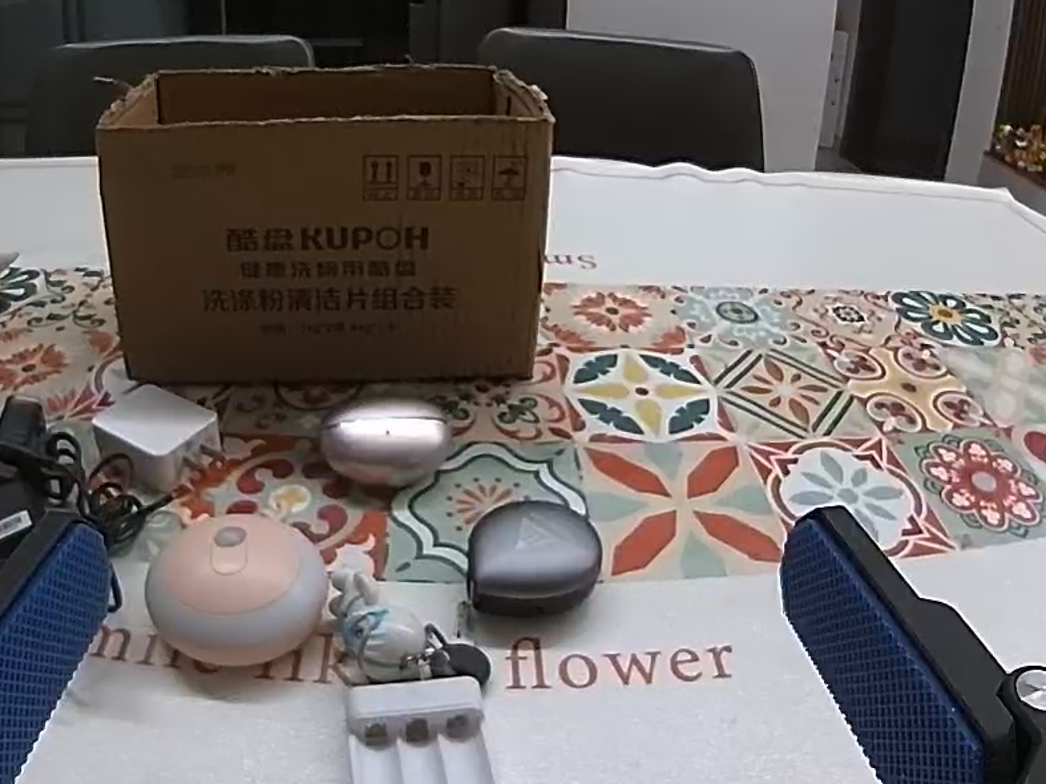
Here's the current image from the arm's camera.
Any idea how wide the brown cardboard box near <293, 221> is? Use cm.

22.3 cm

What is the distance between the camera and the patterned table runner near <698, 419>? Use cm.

42.4 cm

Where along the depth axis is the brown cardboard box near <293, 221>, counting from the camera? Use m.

0.398 m

